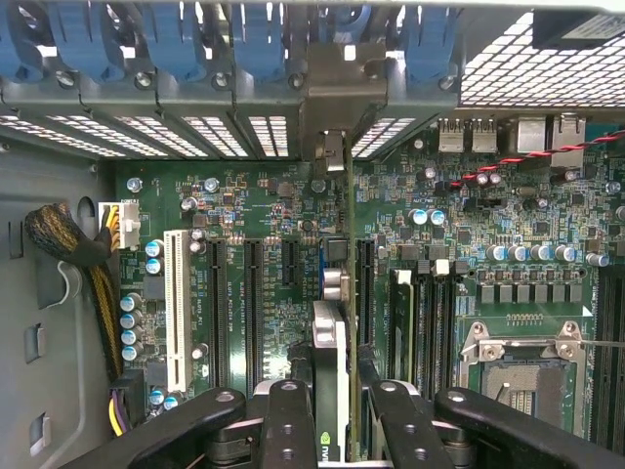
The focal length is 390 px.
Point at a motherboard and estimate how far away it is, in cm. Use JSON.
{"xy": [245, 210], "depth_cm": 21.2}
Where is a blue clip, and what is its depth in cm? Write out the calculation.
Position in the image: (258, 39)
Edge pixels: (234, 43), (282, 41)
Apparent span = √((282 − 234)² + (43 − 41)²) = 48 px
Real span ≈ 1.1 cm
Distance = focal length × real span ÷ apparent span = 390 × 1.1 ÷ 48 = 8.9 cm
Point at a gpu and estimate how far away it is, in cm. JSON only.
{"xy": [329, 364], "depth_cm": 13.5}
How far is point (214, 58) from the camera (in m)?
0.10
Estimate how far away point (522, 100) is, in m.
0.17
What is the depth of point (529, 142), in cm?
18.9
